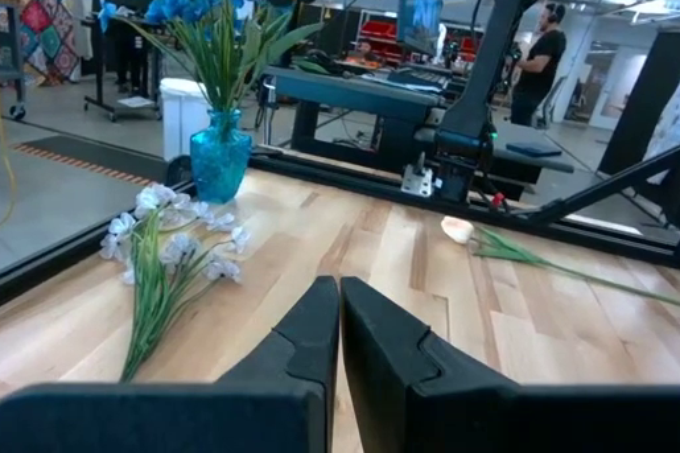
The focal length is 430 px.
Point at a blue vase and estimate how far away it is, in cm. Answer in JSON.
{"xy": [222, 144], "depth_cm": 57.9}
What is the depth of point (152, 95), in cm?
480.6
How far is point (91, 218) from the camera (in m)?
2.354
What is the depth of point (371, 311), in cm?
8.4
